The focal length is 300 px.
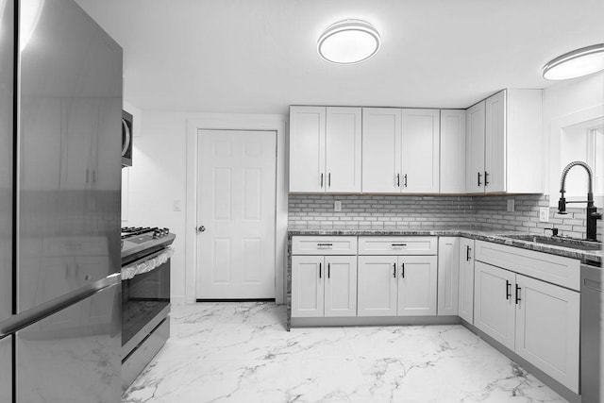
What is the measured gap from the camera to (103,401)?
1140mm

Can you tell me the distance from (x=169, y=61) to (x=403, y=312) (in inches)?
115

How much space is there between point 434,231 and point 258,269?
1.94m

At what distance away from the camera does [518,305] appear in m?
2.12

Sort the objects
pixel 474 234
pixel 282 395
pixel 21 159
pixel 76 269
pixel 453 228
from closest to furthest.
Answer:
pixel 21 159 → pixel 76 269 → pixel 282 395 → pixel 474 234 → pixel 453 228

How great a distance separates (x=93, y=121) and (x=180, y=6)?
90 centimetres

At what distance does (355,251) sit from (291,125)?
141 centimetres

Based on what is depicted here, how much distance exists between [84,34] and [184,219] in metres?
2.59

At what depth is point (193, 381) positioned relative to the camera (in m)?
1.95

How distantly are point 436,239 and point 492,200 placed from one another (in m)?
0.94

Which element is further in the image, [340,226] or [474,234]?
[340,226]

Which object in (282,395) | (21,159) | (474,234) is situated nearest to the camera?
(21,159)

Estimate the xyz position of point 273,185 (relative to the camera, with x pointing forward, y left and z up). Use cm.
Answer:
(347, 33, 19)

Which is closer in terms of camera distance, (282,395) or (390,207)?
(282,395)

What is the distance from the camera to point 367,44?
175cm

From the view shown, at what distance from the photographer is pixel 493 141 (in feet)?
9.12

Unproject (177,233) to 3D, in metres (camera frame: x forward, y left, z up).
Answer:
(3.40, 1.41, -0.36)

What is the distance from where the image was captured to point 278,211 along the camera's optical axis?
3443mm

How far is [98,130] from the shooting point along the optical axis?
1.08 m

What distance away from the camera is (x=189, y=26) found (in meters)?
1.73

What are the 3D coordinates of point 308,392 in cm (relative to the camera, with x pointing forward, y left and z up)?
(184, -4, -118)

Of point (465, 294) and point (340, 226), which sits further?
point (340, 226)

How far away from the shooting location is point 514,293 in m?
2.16
